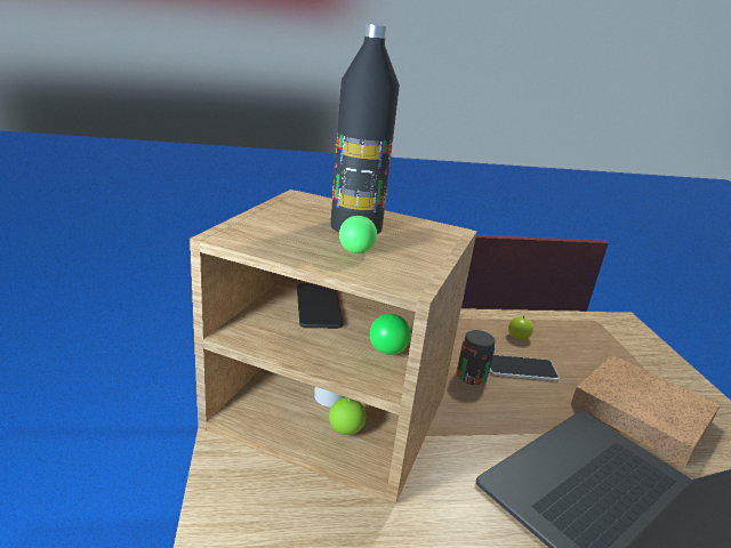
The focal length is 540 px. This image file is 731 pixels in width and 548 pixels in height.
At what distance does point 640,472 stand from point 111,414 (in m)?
1.603

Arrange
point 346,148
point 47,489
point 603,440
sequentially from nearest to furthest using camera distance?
1. point 346,148
2. point 603,440
3. point 47,489

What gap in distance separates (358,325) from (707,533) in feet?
1.889

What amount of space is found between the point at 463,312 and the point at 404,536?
0.726 m

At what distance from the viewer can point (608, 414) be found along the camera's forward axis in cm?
107.2

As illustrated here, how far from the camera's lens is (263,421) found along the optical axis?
96.3 cm

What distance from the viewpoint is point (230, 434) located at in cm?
93.5

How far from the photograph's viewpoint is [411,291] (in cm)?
72.0

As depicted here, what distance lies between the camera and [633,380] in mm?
1146

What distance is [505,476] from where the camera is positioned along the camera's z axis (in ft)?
2.984

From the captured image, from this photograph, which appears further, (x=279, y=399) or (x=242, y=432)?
(x=279, y=399)

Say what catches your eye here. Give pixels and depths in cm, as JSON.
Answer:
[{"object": "jar", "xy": [475, 357], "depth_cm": 111.7}, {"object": "bottle", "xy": [364, 133], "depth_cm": 80.7}, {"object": "box", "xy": [647, 408], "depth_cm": 106.4}, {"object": "laptop", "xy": [608, 492], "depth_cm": 90.0}]

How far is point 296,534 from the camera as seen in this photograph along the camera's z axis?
30.87 inches

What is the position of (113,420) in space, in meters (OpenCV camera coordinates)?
(-0.836, 0.487, 1.805)

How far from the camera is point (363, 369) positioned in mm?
844

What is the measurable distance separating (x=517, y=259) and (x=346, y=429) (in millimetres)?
937

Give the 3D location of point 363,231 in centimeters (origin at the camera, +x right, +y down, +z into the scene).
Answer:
(-0.2, -6.2, 78.2)

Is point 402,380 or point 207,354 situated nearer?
point 402,380
